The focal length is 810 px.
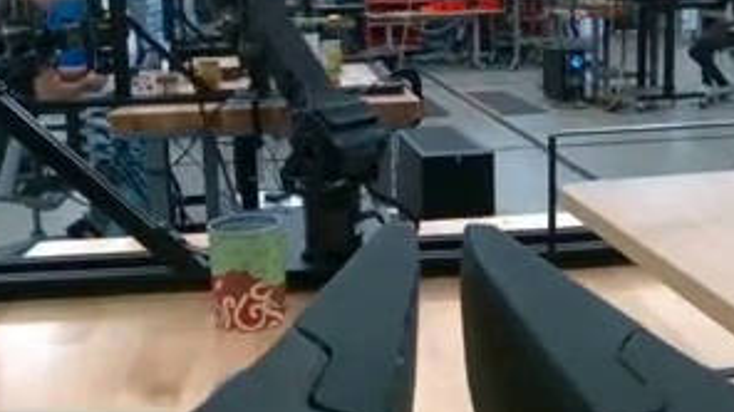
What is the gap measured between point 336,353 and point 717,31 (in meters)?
5.381

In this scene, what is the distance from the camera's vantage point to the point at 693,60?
512.6 centimetres

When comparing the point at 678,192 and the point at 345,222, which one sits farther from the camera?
the point at 345,222

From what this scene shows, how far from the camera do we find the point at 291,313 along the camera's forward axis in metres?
0.711

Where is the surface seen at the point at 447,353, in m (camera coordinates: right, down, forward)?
(0.061, 0.111, 0.625)

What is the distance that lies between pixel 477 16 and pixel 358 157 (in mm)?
4774

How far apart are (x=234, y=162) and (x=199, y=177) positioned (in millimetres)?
326

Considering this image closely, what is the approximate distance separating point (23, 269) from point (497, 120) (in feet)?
13.557

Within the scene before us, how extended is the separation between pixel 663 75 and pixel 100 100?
13.208ft

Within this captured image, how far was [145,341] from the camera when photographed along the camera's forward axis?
668 millimetres

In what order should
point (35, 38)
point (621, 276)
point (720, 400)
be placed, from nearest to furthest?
point (720, 400) → point (621, 276) → point (35, 38)

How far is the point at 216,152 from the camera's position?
224.2 centimetres

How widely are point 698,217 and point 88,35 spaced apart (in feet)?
7.766

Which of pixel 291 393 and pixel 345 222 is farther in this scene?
pixel 345 222

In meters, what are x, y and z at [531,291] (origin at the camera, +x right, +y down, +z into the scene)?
(0.017, 0.009, 0.085)

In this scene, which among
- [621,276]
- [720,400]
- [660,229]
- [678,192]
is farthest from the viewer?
[621,276]

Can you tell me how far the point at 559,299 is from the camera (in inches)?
3.30

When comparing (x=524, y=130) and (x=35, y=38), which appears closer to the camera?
(x=35, y=38)

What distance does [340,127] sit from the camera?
747mm

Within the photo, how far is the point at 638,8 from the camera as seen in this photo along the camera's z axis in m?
5.079

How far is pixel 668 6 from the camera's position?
495.1 centimetres

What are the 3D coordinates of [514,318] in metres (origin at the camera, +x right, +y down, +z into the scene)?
(0.015, 0.011, 0.082)

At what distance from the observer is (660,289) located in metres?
0.727
